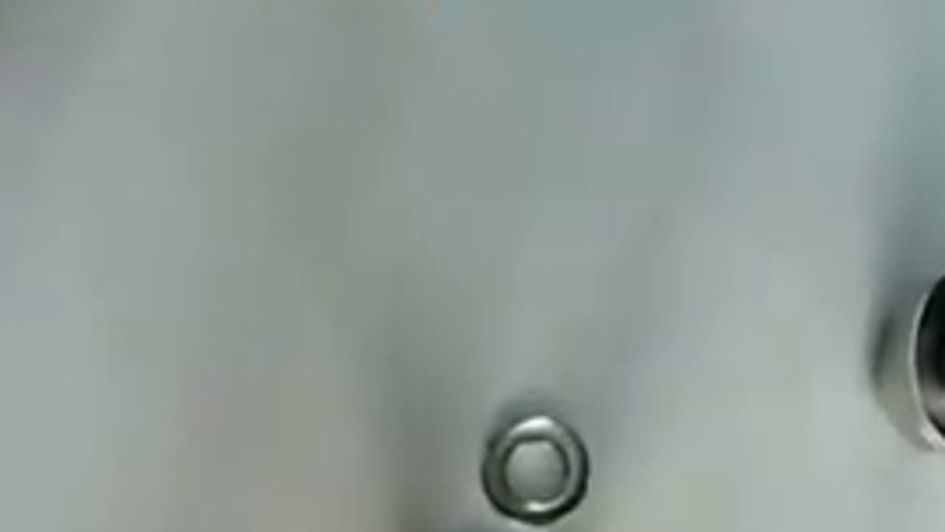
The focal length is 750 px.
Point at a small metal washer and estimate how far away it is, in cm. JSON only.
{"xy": [533, 432], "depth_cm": 12.7}
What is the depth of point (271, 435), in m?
0.127
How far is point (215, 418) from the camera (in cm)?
12.8
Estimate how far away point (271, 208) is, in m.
0.137
